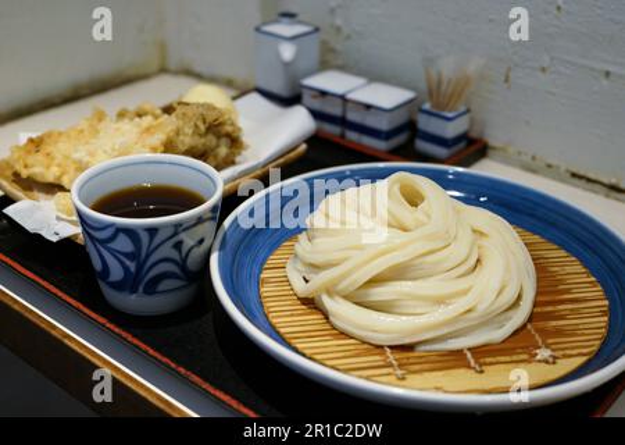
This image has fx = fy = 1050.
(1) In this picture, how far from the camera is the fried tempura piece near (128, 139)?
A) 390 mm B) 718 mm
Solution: B
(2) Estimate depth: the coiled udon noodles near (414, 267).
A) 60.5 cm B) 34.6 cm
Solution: A
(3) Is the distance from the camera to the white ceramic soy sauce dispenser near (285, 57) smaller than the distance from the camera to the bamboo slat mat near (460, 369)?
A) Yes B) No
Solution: B
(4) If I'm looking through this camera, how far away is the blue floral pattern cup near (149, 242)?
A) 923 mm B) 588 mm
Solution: B
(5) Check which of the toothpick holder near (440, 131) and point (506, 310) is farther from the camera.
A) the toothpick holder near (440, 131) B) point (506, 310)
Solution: A
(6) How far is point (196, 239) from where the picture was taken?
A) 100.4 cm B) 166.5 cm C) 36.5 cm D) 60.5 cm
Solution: D
